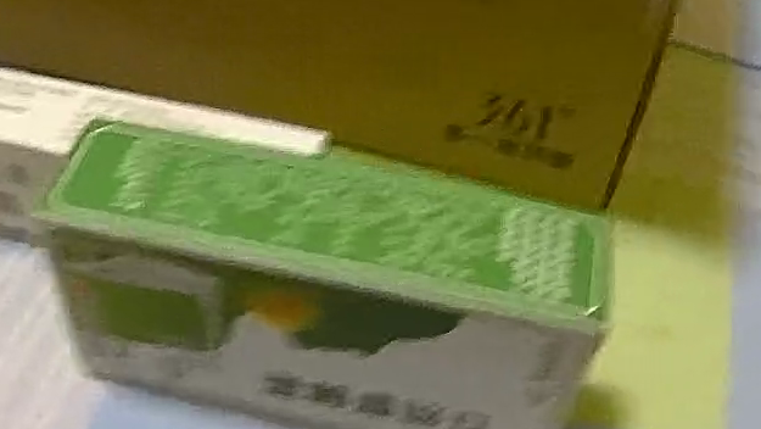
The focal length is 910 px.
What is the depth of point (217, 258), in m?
0.171
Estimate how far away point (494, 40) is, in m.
0.225
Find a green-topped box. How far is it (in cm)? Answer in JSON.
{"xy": [329, 290], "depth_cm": 17.2}
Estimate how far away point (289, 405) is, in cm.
20.4
